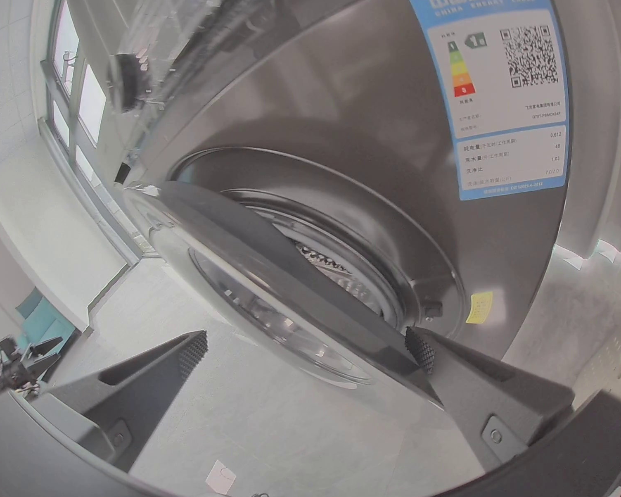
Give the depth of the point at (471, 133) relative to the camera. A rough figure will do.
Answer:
8 centimetres
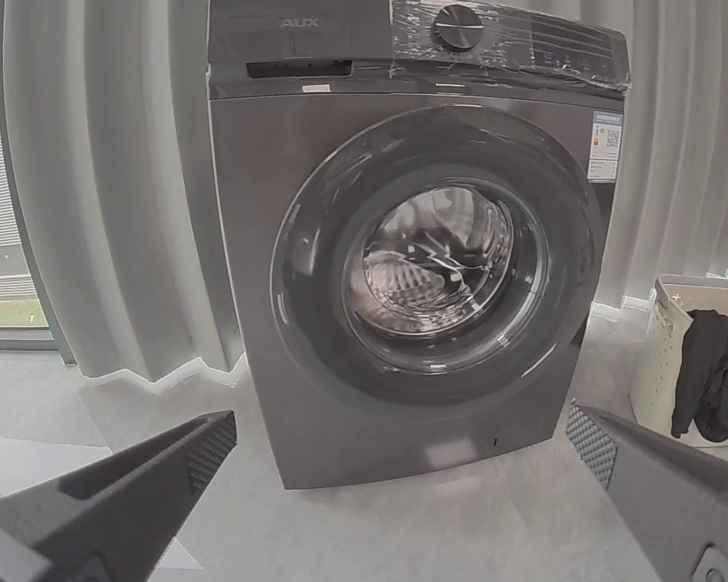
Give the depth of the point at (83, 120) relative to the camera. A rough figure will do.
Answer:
63 centimetres
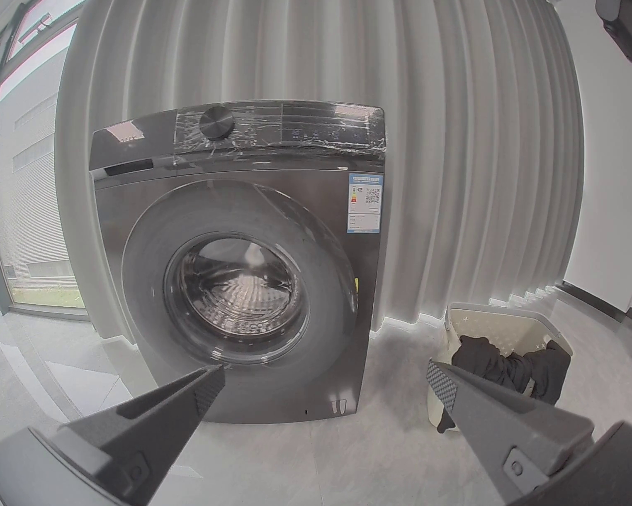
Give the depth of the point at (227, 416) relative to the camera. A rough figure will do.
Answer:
53 centimetres
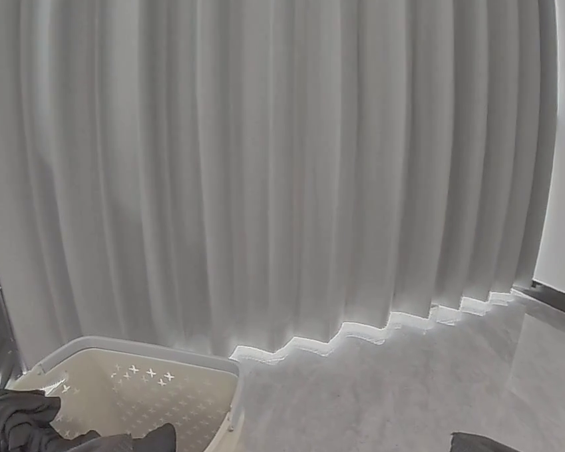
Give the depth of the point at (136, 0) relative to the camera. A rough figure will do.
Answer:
79 centimetres
